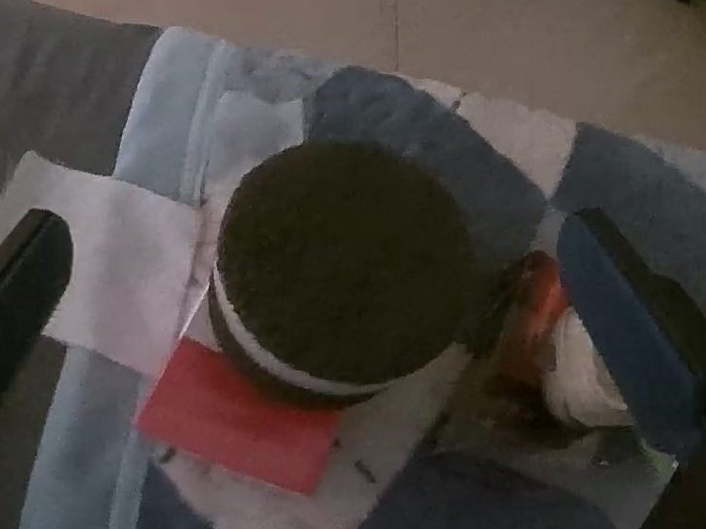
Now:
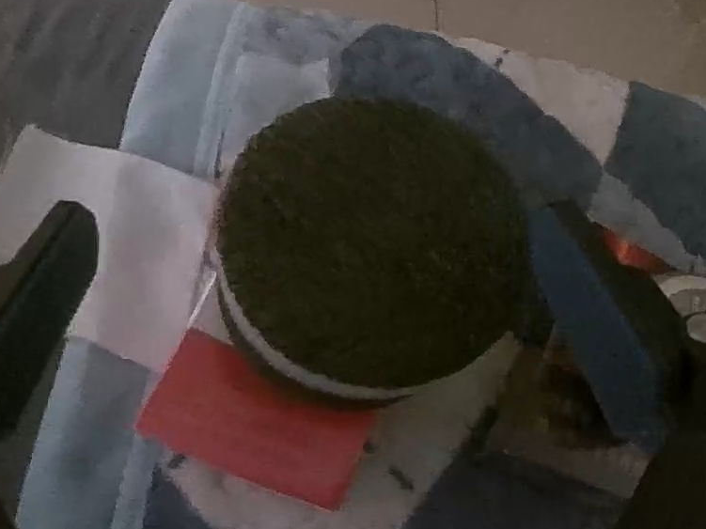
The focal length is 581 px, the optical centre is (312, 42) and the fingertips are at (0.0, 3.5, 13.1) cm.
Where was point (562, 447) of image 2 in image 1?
[508, 447]
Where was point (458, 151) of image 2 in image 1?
[415, 185]
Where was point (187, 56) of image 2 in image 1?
[173, 93]
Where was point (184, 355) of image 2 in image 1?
[177, 361]
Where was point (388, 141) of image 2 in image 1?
[357, 177]
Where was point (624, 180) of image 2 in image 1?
[568, 212]
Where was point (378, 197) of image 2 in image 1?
[348, 224]
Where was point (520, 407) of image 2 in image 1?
[468, 410]
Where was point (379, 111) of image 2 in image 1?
[349, 152]
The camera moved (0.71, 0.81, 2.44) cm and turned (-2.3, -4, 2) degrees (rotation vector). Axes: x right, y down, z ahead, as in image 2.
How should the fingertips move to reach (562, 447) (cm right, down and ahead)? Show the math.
In image 1: (508, 447)
Lens distortion: significant, but it mostly cancels in the depth
With the camera's turn undone = (508, 447) rotated by (2.3, 4, -2) degrees = (562, 416)
Shift in y = 416 − 447 = -31 px
Pixels from centre = 416 − 42 = 374 px
Depth = (focal length × move down − pixels from centre × move ahead) / shift = (581 × 0.81 − 374 × 2.44) / (-31) = (470.61 − 912.56) / (-31) = -441.95 / (-31) = 14.3 cm
Right of the camera ≈ 8.3 cm
Down from the camera ≈ 13.4 cm
From the fingertips = (right, down, depth) − fingertips = (8.3, 13.4, 14.3) − (0.0, 3.5, 13.1) = (8.3, 9.9, 1.2) cm
Between the fingers? no
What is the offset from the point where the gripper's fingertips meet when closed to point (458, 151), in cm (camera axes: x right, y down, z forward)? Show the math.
In image 1: (415, 185)
Lens distortion: too large to triangulate
Depth by eye ≈ 14.0 cm
Right of the camera = (x − centre x) × depth / focal length = (458 − 312) × 14.0 / 581 = 3.5 cm
Down from the camera = (y − centre y) × depth / focal length = (151 − 42) × 14.0 / 581 = 2.6 cm
From the fingertips = (right, down, depth) − fingertips = (3.5, 2.6, 14.0) − (0.0, 3.5, 13.1) = (3.5, -0.9, 0.9) cm
Between the fingers? maybe
